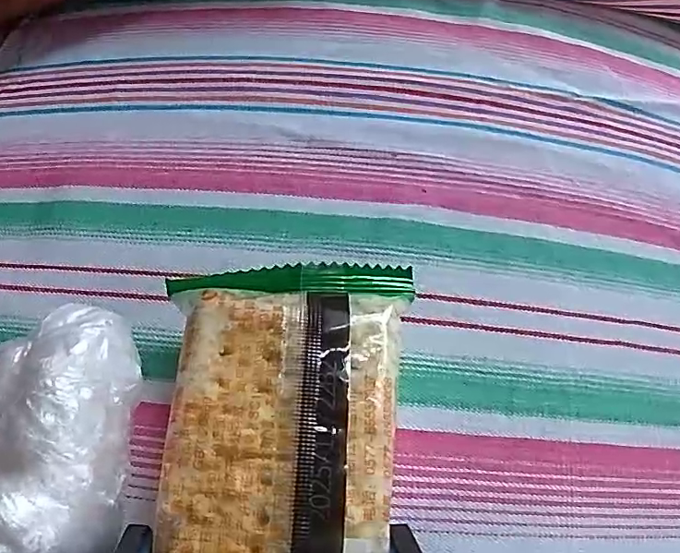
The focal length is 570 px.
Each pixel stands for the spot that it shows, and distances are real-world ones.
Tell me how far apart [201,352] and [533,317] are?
3.61 inches

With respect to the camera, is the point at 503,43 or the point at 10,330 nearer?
the point at 10,330

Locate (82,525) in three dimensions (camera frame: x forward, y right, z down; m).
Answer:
(0.090, -0.048, 0.046)

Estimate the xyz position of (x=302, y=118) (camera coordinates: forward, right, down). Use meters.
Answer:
(0.192, -0.012, -0.055)

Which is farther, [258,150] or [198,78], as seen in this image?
[198,78]

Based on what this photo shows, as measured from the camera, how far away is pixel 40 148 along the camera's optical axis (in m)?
0.182

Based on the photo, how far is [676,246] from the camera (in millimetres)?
173

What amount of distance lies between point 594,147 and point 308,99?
10.6 centimetres

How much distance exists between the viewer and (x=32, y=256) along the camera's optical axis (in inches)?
6.15

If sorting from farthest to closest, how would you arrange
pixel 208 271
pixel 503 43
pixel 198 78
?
pixel 503 43 > pixel 198 78 > pixel 208 271

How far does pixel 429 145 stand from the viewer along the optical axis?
0.188 meters

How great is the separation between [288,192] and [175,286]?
0.054m

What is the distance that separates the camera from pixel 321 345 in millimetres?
123

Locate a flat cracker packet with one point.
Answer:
[273, 498]

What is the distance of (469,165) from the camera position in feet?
0.604

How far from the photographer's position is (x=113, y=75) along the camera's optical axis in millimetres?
206

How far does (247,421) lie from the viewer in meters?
0.111

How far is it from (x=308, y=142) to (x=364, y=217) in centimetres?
3.6
